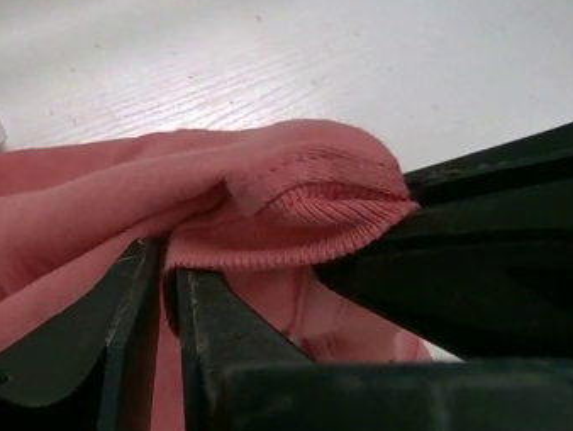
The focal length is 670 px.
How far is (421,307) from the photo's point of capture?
11.7cm

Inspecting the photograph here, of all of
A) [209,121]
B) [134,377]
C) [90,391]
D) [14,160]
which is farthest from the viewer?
[209,121]

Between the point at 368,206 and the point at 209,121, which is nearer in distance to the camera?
the point at 368,206

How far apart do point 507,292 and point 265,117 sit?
0.961 feet

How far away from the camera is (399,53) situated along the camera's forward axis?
42.2 centimetres

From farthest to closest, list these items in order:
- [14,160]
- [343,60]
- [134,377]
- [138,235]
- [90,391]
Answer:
[343,60] → [14,160] → [138,235] → [134,377] → [90,391]

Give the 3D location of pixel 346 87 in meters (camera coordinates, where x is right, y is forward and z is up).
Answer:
(0.035, 0.406, 0.077)

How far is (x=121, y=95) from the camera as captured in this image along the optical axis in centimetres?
36.6

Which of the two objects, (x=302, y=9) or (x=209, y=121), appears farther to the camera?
(x=302, y=9)

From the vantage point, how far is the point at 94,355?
0.080 metres

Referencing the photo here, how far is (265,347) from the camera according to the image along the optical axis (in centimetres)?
8.6

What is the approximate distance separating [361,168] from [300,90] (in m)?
0.293

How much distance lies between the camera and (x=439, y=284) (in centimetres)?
11.0

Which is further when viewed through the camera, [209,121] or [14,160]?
[209,121]

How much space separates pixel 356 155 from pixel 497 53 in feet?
1.198

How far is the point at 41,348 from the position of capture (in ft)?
0.270

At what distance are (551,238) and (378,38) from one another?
34.9 centimetres

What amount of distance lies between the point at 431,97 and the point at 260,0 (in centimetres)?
12.1

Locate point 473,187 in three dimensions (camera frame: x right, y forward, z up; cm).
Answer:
(2.8, 10.7, 0.4)

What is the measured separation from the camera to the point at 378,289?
118 mm

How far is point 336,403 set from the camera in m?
0.034

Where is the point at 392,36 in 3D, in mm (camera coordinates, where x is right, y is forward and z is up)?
(66, 425, 113)
